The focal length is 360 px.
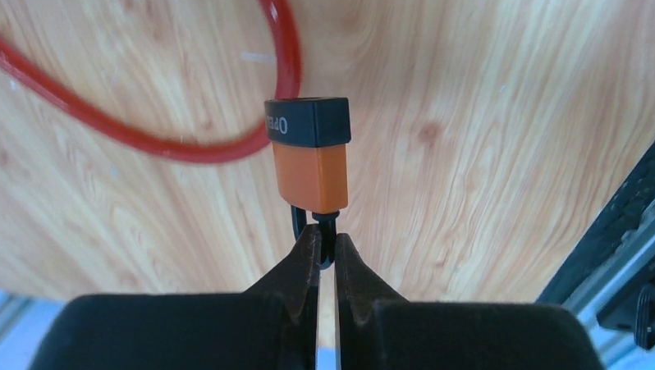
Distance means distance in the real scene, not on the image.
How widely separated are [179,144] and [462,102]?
187mm

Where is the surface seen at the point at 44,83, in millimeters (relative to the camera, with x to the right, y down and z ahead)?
(-185, -67, 232)

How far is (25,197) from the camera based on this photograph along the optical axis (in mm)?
339

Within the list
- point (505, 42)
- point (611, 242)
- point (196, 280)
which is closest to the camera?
point (505, 42)

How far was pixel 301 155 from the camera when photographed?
12.6cm

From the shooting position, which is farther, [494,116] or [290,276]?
[494,116]

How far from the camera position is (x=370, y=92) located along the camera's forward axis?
196 mm

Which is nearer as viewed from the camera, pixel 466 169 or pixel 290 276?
pixel 290 276

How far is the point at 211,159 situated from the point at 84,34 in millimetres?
101

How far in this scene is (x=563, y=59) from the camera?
0.542 feet

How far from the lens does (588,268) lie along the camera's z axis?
27.6 centimetres

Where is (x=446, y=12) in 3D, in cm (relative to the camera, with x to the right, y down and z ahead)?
(5.4, -7.9, 16.1)

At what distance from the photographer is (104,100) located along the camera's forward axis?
237mm

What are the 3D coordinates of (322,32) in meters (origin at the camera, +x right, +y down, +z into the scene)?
(-0.002, -0.077, 0.179)

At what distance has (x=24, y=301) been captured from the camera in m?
0.547

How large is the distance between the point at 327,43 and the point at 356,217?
0.133 metres

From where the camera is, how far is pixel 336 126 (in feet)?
0.397

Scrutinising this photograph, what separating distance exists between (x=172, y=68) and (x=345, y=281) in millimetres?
181

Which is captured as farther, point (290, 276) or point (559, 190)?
point (559, 190)

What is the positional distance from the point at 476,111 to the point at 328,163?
0.361 ft

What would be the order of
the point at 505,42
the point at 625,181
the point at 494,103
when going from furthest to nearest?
the point at 625,181, the point at 494,103, the point at 505,42

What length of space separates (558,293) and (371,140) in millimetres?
223

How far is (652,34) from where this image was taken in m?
0.152
